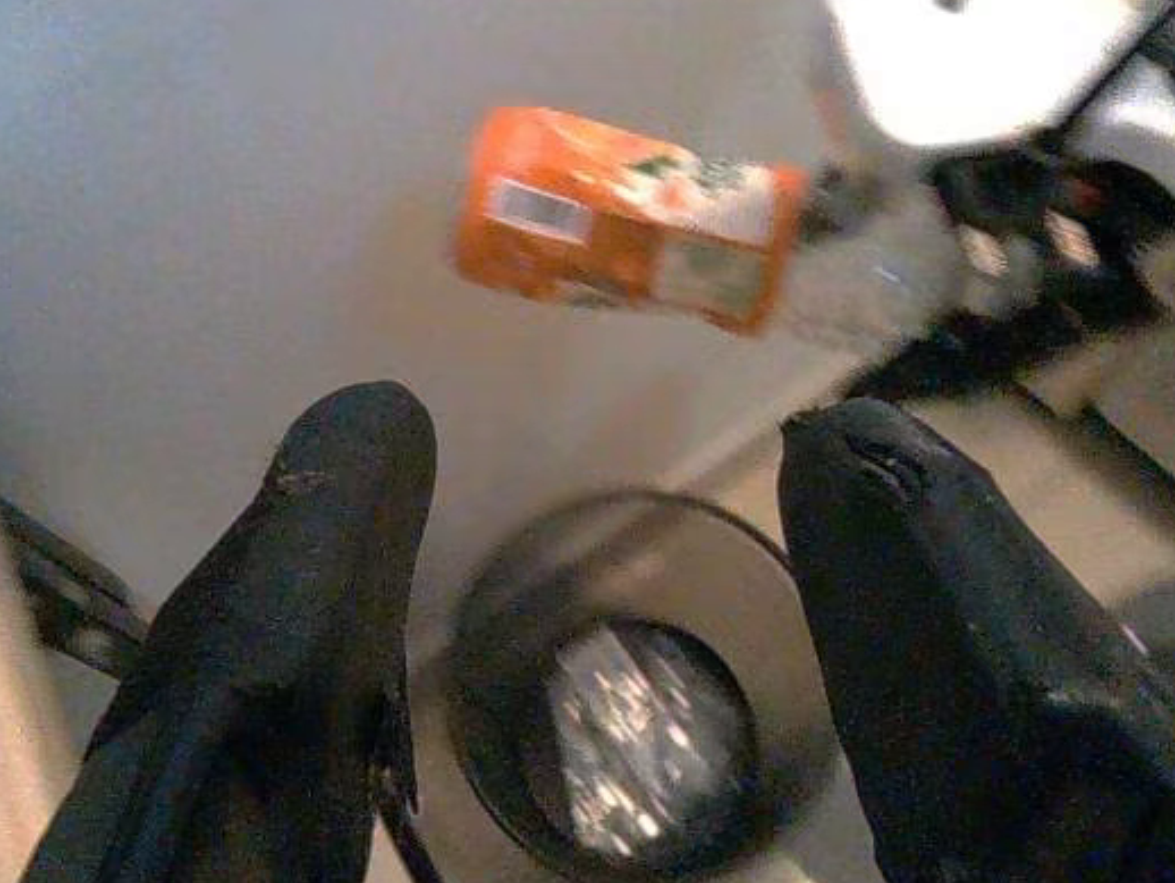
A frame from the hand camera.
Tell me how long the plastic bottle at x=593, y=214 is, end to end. 12.9 cm.
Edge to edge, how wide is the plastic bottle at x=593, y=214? 4.2 cm.
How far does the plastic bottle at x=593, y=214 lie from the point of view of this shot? 24.7 cm.
